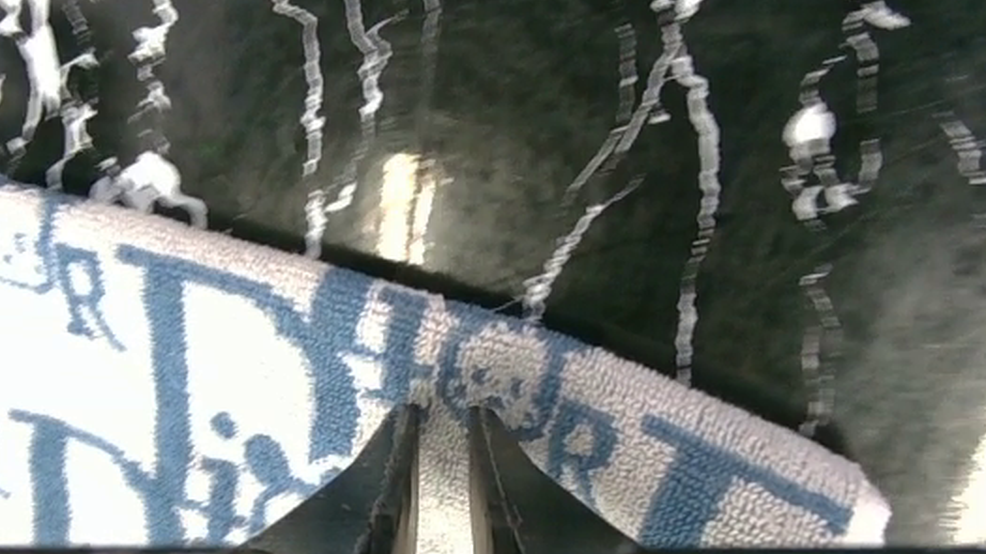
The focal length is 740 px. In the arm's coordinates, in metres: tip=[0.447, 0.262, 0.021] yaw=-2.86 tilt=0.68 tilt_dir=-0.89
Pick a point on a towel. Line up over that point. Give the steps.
Towel: at (74, 370)
Where the gripper would land: (442, 423)
Gap right in the image ≈ -0.093 m
Gap up in the image ≈ 0.004 m
Image right, in the arm's axes = (cos(yaw), sin(yaw)) = (cos(-2.86), sin(-2.86)) = (-0.961, -0.278)
Image up, in the arm's axes = (-sin(yaw), cos(yaw)) = (0.278, -0.961)
Move = gap right * image right + gap up * image up = -0.093 * (-0.961, -0.278) + 0.004 * (0.278, -0.961) = (0.090, 0.022) m
New position = tip + move = (0.447, 0.262) + (0.090, 0.022) = (0.537, 0.284) m
Length of the move = sqrt(0.090^2 + 0.022^2) = 0.093 m
Already lined up (within 0.02 m)? 0.093 >= 0.02, so no
